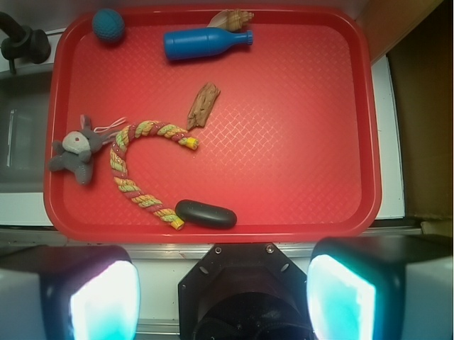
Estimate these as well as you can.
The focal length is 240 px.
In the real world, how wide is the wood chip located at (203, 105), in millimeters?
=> Around 24 millimeters, I'd say.
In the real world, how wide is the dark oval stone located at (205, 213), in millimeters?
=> Around 25 millimeters, I'd say.
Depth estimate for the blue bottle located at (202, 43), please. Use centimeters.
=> About 28.3 centimeters from the camera.
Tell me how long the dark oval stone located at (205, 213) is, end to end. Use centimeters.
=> close to 7.1 centimeters
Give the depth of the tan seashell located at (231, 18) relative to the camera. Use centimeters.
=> Around 28.3 centimeters.
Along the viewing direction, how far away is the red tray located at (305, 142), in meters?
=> About 0.294 meters from the camera.
